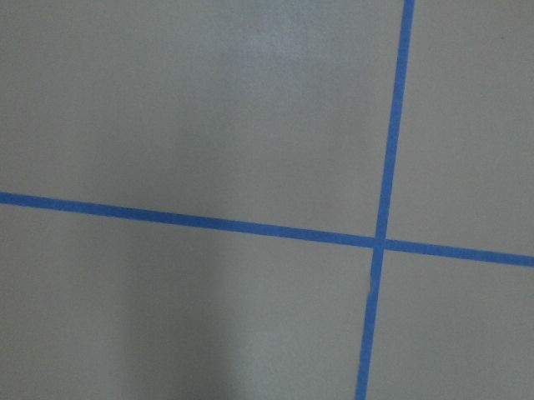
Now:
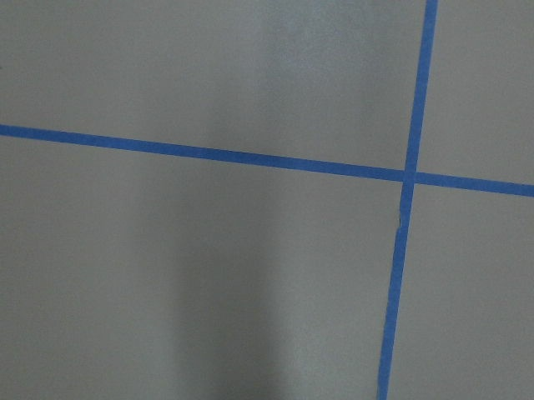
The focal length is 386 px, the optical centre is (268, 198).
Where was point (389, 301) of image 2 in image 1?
[360, 362]
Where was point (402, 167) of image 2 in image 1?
[372, 234]
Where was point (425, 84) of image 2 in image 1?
[394, 156]
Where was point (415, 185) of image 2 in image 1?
[385, 251]
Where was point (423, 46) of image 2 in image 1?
[392, 120]
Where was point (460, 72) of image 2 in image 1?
[424, 145]
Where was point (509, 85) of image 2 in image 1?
[468, 159]
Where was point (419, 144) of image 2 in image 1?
[388, 212]
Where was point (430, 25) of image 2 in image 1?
[398, 101]
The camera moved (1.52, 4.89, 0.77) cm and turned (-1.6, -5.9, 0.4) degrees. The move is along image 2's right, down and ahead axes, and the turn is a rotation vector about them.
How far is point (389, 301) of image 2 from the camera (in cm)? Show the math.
In image 1: (360, 362)
Lens distortion: small
With the camera's turn undone = (360, 362) rotated by (1.6, 5.9, -0.4) degrees = (403, 353)
Shift in y = 353 - 301 = 52 px
Pixels from centre = 353 - 198 = 155 px
Depth = (focal length * move down - pixels from centre * move ahead) / shift = (386 * 4.89 - 155 * 0.77) / 52 = (1887.54 - 119.35) / 52 = 1768.19 / 52 = 34.0 cm
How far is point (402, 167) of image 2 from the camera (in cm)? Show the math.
In image 1: (372, 234)
Lens distortion: small
With the camera's turn undone = (372, 234) rotated by (1.6, 5.9, -0.4) degrees = (416, 223)
Shift in y = 223 - 167 = 56 px
Pixels from centre = 223 - 198 = 25 px
Depth = (focal length * move down - pixels from centre * move ahead) / shift = (386 * 4.89 - 25 * 0.77) / 56 = (1887.54 - 19.25) / 56 = 1868.29 / 56 = 33.4 cm
